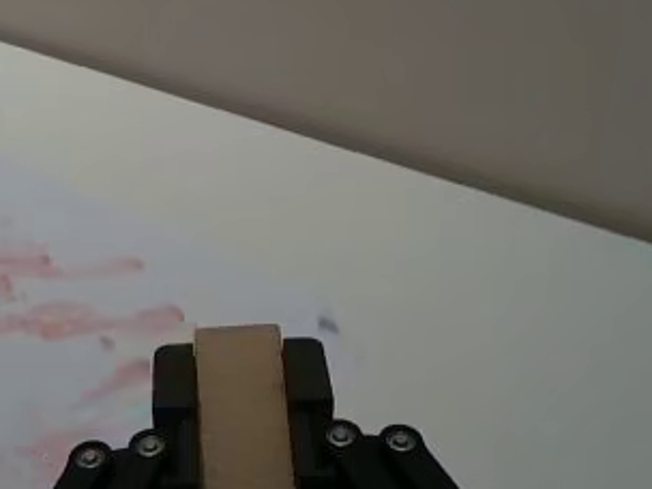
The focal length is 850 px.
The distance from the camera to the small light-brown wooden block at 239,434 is 15 centimeters.
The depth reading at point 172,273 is 35 centimeters.
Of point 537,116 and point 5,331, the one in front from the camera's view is point 5,331.
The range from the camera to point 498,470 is 31 centimeters.
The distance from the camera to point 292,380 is 16 centimeters.
